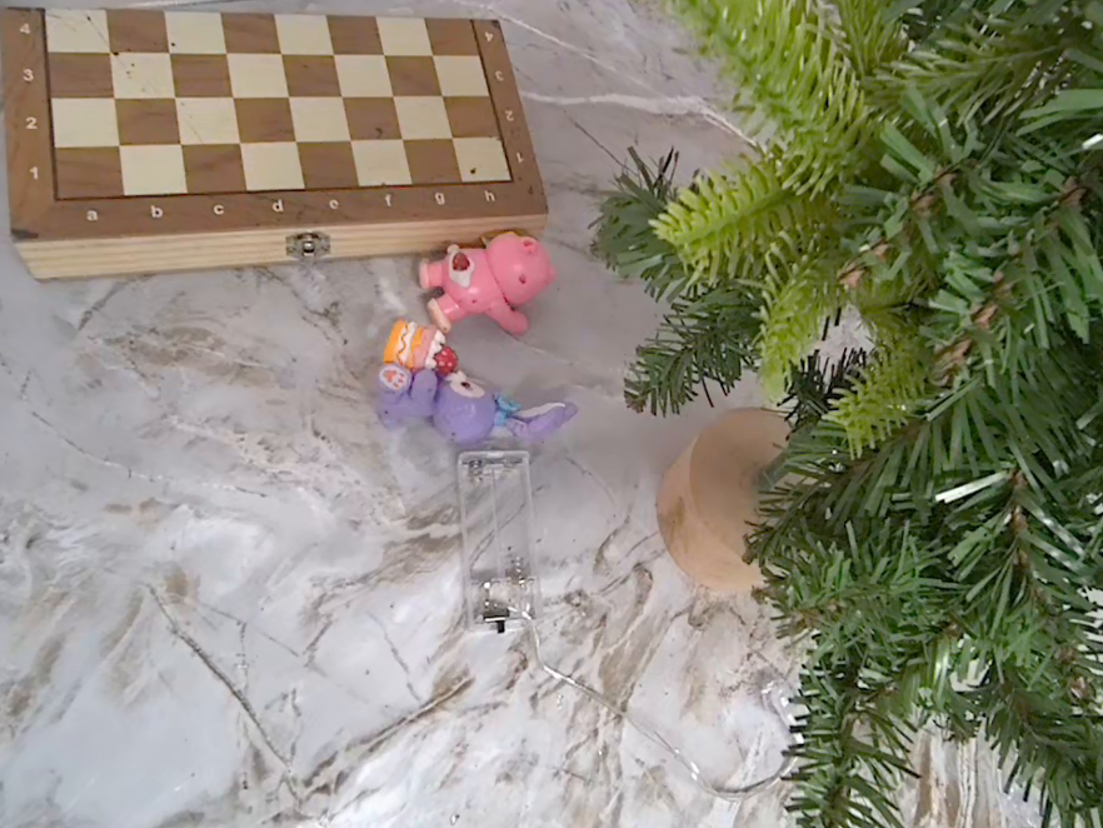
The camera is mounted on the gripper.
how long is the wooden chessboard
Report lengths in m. 0.234 meters
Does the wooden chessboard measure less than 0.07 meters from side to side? no
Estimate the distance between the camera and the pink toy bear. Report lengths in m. 0.418 meters
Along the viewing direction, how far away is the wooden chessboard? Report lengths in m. 0.393 meters
